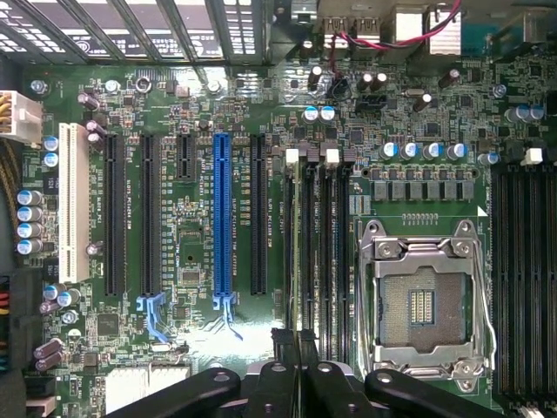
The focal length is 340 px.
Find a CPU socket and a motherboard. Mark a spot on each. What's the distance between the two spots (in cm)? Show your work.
CPU socket: at (424, 326), depth: about 20.0 cm
Motherboard: at (246, 204), depth: about 19.9 cm
Difference across the image: about 12.6 cm
Depth difference = 20.0 - 19.9 = 0.1 cm
Total distance = sqrt(difference across the image^2 + depth difference^2) = sqrt(12.6^2 + 0.1^2) = 12.6 cm
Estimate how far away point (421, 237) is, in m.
0.20
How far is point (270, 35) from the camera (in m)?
0.17
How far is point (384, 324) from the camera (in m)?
0.20
